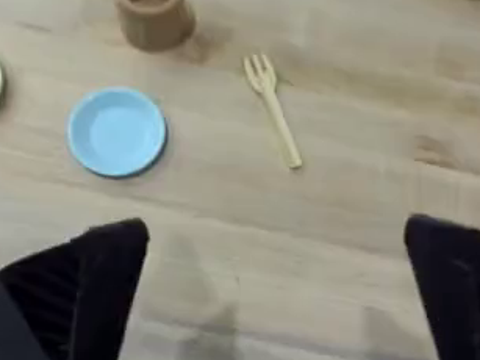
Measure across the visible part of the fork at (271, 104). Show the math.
True size: about 11.0 cm
Opposite edges: (255, 55), (292, 168)
Apparent size = sqrt((292 - 255)^2 + (168 - 55)^2) = 119 px
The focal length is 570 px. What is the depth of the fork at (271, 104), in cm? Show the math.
Distance = focal length * true size / apparent size = 570 * 11.0 / 119 = 52.7 cm
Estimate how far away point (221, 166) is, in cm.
48.6
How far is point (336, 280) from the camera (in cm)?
46.9
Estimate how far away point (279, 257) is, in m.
0.469
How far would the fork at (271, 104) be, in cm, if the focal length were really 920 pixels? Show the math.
Distance = focal length * true size / apparent size = 920 * 11.0 / 119 = 85.0 cm
